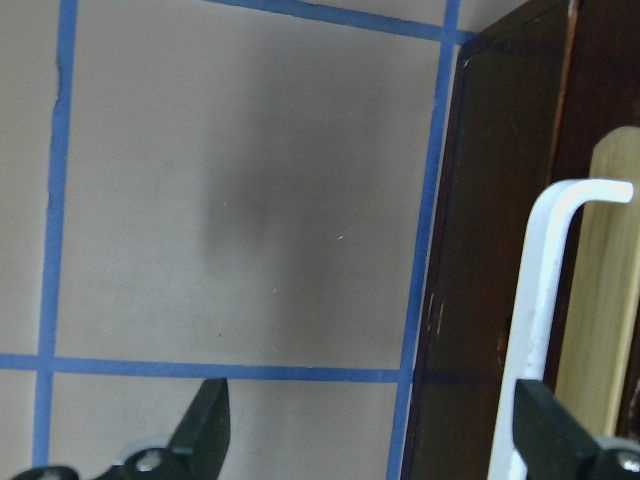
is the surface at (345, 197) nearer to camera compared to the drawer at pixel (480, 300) No
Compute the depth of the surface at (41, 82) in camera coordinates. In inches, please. 10.8 inches
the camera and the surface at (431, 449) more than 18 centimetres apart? Yes
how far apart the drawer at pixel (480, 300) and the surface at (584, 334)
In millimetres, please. 94 millimetres
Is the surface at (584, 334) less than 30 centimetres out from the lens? Yes
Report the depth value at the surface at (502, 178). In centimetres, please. 25.5 centimetres
